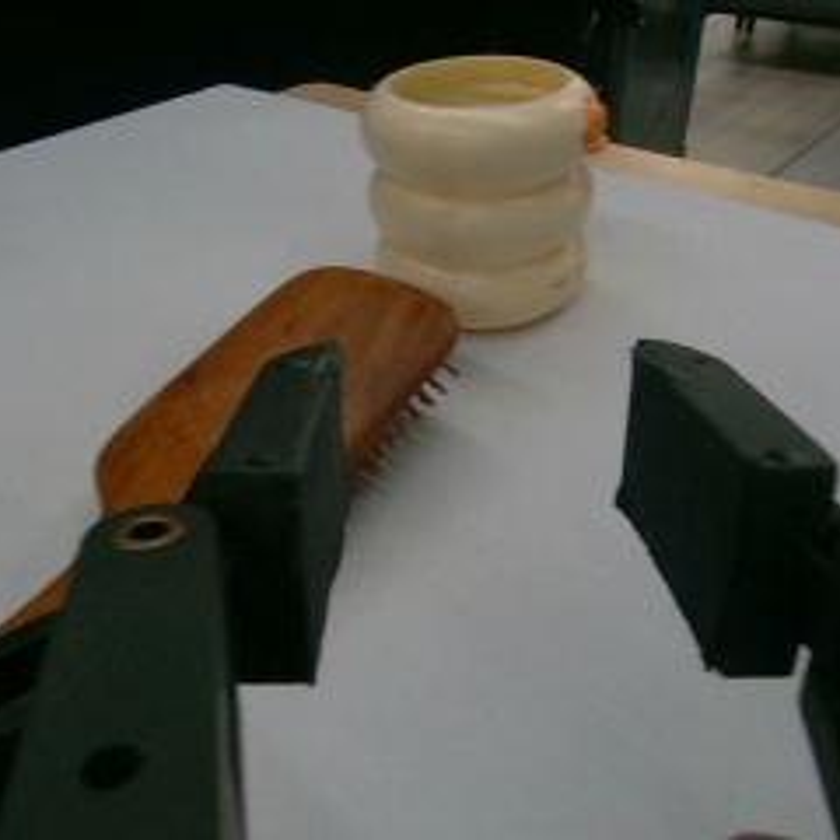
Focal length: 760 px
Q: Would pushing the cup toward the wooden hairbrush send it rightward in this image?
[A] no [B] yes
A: A
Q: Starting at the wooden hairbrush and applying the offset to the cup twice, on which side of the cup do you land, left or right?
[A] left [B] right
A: B
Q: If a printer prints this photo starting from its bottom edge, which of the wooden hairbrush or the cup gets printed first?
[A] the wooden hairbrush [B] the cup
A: A
